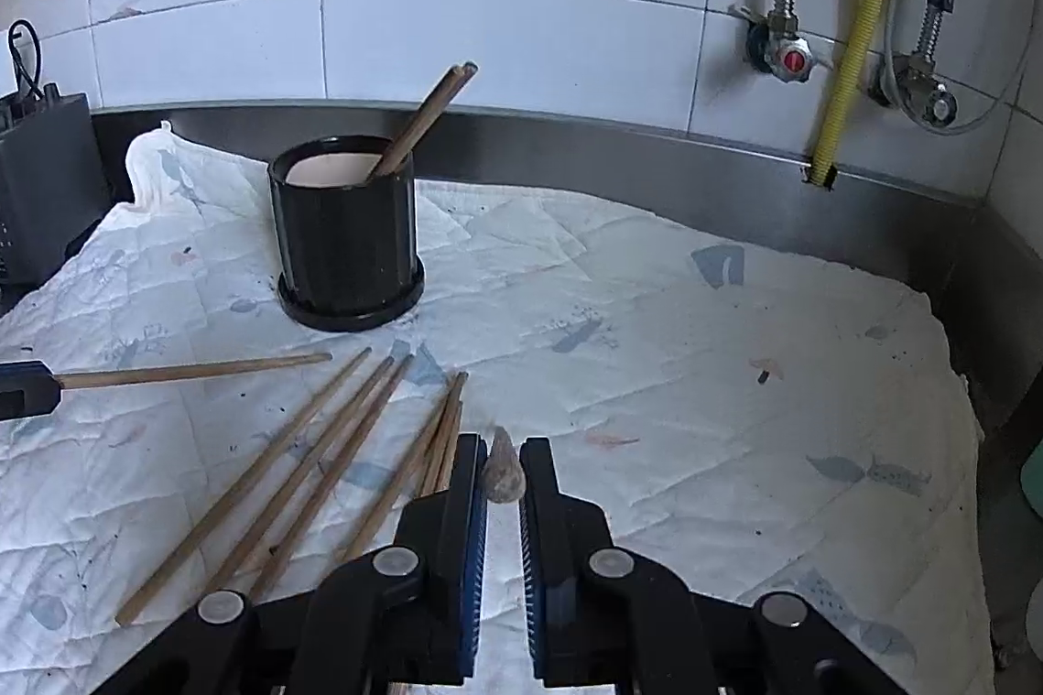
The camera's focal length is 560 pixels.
### Compared with the spot now at the image centre, does the dark round cup slip out of the picture later or earlier when the camera turns left?
later

### Would shoving the dark round cup rightward bring it closer to the middle of the picture?
yes

